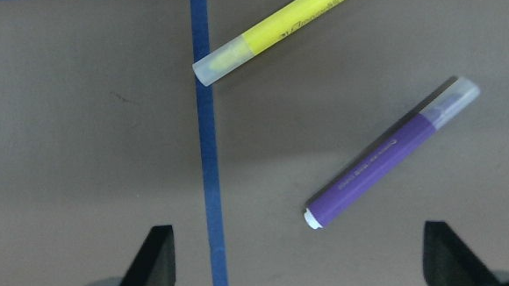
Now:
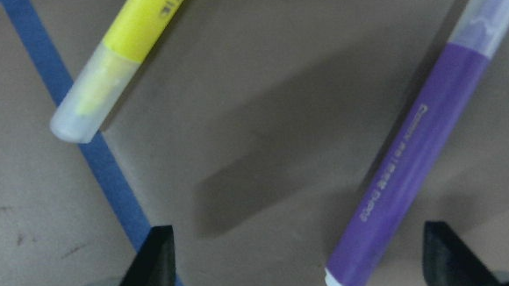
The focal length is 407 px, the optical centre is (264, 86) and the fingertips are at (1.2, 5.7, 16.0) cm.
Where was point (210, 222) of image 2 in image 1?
[250, 158]
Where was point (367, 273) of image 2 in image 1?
[332, 218]
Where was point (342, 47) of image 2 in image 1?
[363, 93]
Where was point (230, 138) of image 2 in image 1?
[282, 116]
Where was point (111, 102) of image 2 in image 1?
[231, 69]
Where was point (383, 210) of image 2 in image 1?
[352, 187]
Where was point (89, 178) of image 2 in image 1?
[193, 106]
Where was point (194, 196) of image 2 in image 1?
[248, 141]
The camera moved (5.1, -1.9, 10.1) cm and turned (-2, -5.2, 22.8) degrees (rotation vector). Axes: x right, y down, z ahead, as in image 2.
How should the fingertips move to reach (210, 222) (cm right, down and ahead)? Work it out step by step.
In image 1: (250, 158)
Lens distortion: small
Corrected for the turn = (250, 158) rotated by (2, 5.2, -22.8) degrees = (312, 137)
Parallax in x = 312 − 210 = 102 px
Pixels from centre = 312 − 264 = 48 px
Depth = (focal length × move right − pixels from centre × move ahead) ÷ parallax = (407 × 5.1 − 48 × 10.1) ÷ 102 = (2075.7 − 484.8) ÷ 102 = 1590.9 ÷ 102 = 15.6 cm
Right of the camera = (x − centre x) × depth ÷ focal length = (210 − 264) × 15.6 ÷ 407 = -2.1 cm
Down from the camera = (y − centre y) × depth ÷ focal length = (222 − 86) × 15.6 ÷ 407 = 5.2 cm
Offset = (right, down, depth) − fingertips = (-2.1, 5.2, 15.6) − (1.2, 5.7, 16.0) = (-3.3, -0.5, -0.4) cm
Would closing now pinch that exact spot? maybe
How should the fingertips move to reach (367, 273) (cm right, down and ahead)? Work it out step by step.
In image 1: (332, 218)
Lens distortion: small
Corrected for the turn = (332, 218) rotated by (2, 5.2, -22.8) degrees = (413, 162)
Parallax in y = 162 − 273 = -111 px
Pixels from centre = 162 − 86 = 76 px
Depth = (focal length × move down − pixels from centre × move ahead) ÷ parallax = (407 × (-1.9) − 76 × 10.1) ÷ (-111) = (-773.3 − 767.6) ÷ (-111) = -1540.9 ÷ (-111) = 13.9 cm
Right of the camera = (x − centre x) × depth ÷ focal length = (367 − 264) × 13.9 ÷ 407 = 3.5 cm
Down from the camera = (y − centre y) × depth ÷ focal length = (273 − 86) × 13.9 ÷ 407 = 6.4 cm
Offset = (right, down, depth) − fingertips = (3.5, 6.4, 13.9) − (1.2, 5.7, 16.0) = (2.3, 0.7, -2.1) cm
Would closing now pinch that exact spot? maybe
